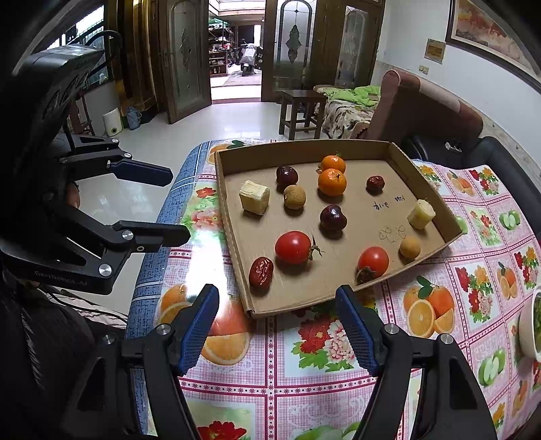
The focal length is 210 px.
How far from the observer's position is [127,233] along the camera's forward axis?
0.098 meters

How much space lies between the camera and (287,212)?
0.789 feet

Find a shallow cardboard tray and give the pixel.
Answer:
(233, 216)

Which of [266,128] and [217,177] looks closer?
[217,177]

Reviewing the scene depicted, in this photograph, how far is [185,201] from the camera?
243mm

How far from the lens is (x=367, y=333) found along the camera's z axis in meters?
0.074

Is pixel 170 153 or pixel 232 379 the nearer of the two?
pixel 232 379

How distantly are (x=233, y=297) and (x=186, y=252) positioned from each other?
68 mm

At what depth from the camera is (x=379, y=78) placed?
2.197 metres

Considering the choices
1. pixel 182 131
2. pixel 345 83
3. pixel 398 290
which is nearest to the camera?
pixel 398 290

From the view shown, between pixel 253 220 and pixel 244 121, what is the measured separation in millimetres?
2329

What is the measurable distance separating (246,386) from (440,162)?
146.1 cm

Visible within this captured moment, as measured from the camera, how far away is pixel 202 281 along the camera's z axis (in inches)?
7.28

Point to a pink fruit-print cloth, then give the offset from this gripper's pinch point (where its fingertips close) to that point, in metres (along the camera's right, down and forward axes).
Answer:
[304, 372], offset (0.023, 0.081, 0.018)

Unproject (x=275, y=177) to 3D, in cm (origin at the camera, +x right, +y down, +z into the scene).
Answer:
(-0.1, -7.5, 27.6)

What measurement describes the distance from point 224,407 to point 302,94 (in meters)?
2.065

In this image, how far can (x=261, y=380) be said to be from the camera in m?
0.140

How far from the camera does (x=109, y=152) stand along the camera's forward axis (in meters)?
0.120

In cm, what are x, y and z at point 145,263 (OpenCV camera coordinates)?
(-14.3, 3.3, 19.4)
